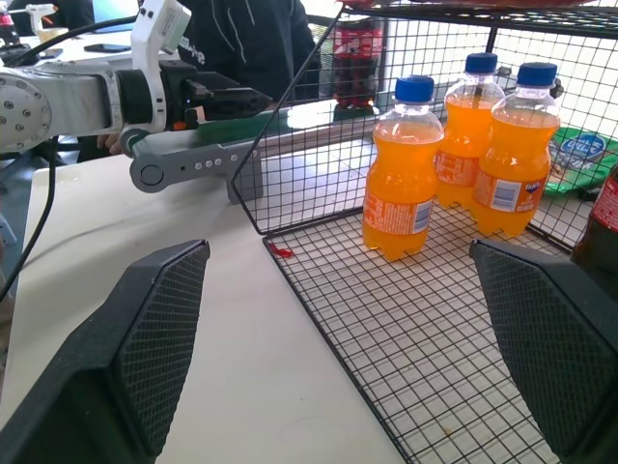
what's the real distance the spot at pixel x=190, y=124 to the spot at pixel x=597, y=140 approx. 54.7 cm
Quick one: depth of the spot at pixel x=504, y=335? approx. 8.5 cm
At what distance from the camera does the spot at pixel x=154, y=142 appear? approx. 42.6 cm
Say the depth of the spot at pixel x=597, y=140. approx. 53.3 cm
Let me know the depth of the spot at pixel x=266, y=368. approx. 26.5 cm
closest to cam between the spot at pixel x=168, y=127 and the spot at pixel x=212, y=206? the spot at pixel x=168, y=127
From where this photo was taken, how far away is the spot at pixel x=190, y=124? approx. 37.0 cm
